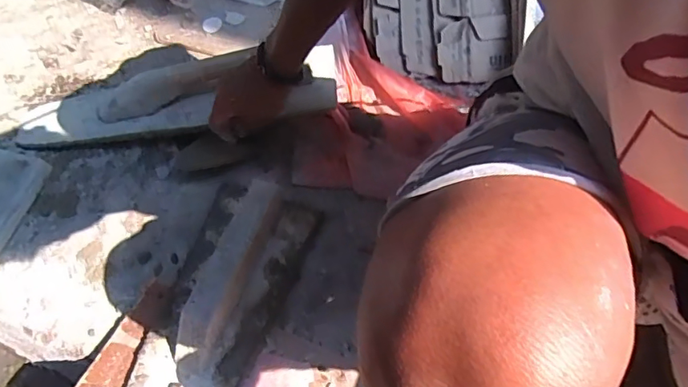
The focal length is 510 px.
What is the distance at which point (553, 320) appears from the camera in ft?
0.637

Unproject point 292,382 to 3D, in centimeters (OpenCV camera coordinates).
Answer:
(-5.6, 20.1, 53.1)

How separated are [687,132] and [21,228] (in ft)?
2.303

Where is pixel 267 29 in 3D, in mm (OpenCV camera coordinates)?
(-129, -272, 842)

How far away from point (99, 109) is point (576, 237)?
68.1cm

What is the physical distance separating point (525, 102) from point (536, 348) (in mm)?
301

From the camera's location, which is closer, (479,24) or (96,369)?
(96,369)

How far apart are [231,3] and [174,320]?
1.821 feet

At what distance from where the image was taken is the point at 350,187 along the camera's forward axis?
2.230 feet

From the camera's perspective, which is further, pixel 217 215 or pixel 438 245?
pixel 217 215

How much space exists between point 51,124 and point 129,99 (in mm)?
134

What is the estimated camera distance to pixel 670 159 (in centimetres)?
24.2

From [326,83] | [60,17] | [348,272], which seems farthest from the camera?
[60,17]

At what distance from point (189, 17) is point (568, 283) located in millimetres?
793

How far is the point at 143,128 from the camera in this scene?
2.255 feet

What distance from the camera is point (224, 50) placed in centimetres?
80.5

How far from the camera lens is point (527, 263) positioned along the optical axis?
8.13 inches

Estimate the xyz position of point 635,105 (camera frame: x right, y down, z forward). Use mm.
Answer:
(124, -37, 233)

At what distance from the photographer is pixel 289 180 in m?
0.681

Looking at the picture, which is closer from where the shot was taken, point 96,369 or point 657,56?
point 657,56

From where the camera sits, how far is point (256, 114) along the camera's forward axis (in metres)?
0.591

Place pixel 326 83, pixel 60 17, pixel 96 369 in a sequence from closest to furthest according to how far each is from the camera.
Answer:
pixel 96 369
pixel 326 83
pixel 60 17

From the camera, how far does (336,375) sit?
0.540m
